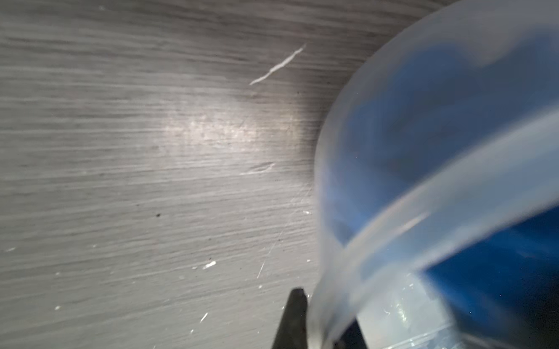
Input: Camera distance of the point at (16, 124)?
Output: roughly 0.096 m
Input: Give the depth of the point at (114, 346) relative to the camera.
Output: roughly 0.196 m
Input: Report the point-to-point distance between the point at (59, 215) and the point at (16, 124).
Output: roughly 0.039 m
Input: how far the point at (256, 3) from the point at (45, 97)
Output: roughly 0.069 m
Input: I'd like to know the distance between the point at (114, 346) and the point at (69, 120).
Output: roughly 0.152 m
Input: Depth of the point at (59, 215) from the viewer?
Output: roughly 0.122 m
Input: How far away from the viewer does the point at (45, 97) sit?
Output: roughly 0.093 m
